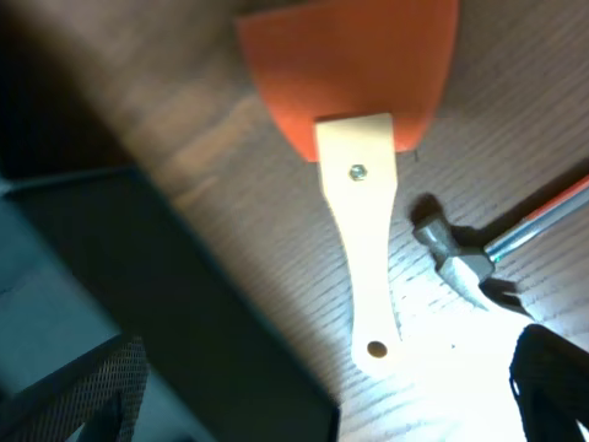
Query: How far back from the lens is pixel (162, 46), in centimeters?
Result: 20.2 centimeters, roughly.
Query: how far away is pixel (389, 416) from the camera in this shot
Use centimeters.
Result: That's 22.1 centimeters.
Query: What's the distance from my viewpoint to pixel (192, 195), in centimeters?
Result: It's roughly 21.7 centimeters from the lens.
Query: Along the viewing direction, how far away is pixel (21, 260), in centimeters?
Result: It's 21.5 centimeters away.
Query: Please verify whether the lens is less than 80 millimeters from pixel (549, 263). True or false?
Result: false
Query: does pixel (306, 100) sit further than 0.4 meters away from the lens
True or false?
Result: false
